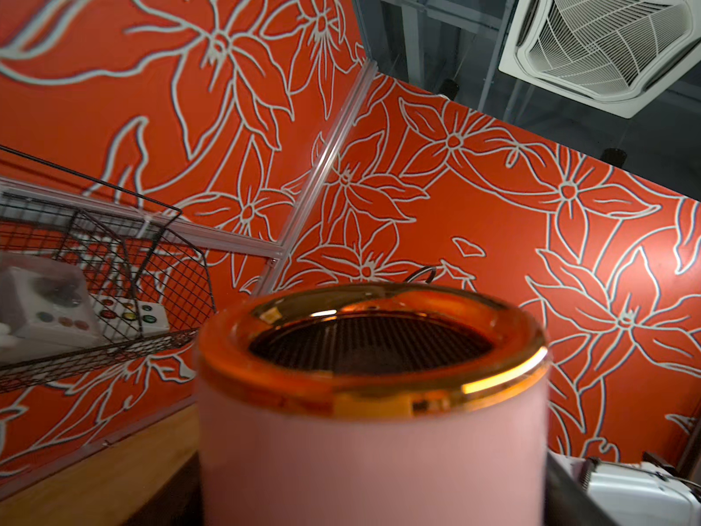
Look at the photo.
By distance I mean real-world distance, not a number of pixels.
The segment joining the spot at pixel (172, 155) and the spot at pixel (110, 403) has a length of 436 millimetres.
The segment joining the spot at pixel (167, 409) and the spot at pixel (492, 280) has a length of 802 millimetres.
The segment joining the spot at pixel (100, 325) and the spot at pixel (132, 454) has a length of 392 millimetres.
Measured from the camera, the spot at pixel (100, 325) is 316 millimetres away.
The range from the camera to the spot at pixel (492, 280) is 695 millimetres.
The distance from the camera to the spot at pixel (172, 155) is 453 millimetres.
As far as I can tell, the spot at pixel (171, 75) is 397 millimetres from the camera.
